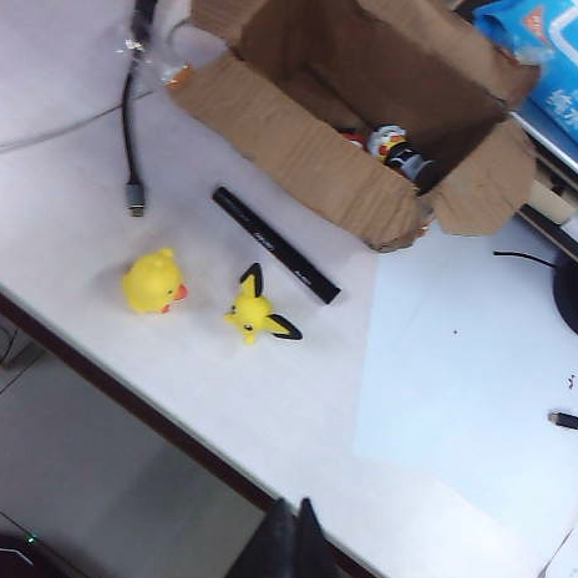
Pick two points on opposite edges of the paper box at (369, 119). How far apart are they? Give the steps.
Real size ≈ 23.7 cm
Endpoints: (197, 119), (511, 119)
Size in pixels = 511 − 197 = 314 px
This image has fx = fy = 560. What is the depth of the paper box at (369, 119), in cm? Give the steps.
Distance = focal length × real size ÷ size in pixels = 560 × 23.7 ÷ 314 = 42.3 cm
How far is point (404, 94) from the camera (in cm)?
48.8
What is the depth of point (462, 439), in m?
0.495
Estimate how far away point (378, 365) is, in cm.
49.5
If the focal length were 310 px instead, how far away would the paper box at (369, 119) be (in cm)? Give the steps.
Distance = focal length × real size ÷ size in pixels = 310 × 23.7 ÷ 314 = 23.4 cm
